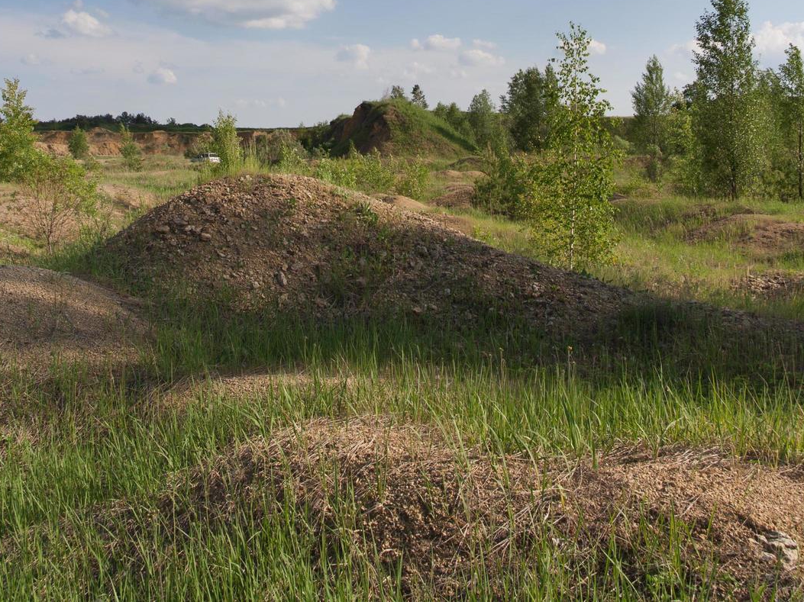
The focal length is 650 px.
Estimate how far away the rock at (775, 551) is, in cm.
250.6
